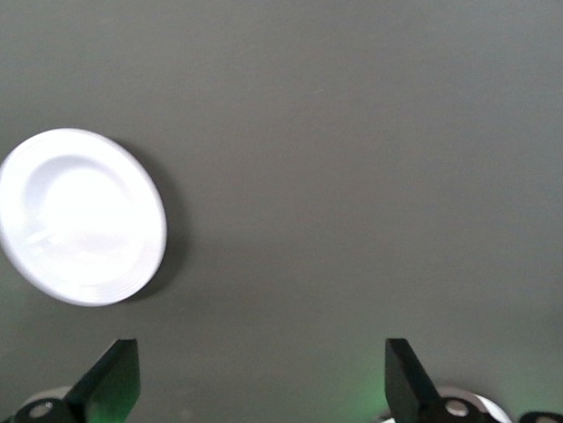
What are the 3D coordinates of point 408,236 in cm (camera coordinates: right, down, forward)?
(14.4, 2.8, 48.0)

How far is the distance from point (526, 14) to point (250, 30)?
0.903ft

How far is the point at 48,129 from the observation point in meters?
0.510

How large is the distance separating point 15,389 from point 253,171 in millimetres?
504

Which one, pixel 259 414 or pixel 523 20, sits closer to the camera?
pixel 523 20

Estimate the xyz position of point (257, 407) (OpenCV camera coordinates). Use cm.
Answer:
(-3.3, 26.5, 57.2)

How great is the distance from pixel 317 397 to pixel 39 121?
0.496m

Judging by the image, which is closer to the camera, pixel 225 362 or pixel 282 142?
pixel 282 142

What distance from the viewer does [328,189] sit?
1.571ft

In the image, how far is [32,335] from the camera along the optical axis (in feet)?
1.959

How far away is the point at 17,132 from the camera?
0.516 metres

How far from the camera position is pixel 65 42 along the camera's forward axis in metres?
0.477

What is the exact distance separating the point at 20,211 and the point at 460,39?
540 mm

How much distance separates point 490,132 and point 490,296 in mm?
189

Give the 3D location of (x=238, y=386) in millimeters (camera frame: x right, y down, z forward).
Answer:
(-58, 236, 568)

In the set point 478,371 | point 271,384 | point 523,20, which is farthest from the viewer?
point 271,384

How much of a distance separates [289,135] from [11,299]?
1.491 feet

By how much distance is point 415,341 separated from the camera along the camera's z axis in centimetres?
51.3

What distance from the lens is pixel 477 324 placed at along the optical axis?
496mm

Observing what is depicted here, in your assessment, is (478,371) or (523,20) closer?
(523,20)

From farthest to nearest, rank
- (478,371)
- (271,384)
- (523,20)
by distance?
(271,384)
(478,371)
(523,20)

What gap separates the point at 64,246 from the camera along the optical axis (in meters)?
0.533

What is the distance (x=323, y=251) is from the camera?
1.639ft
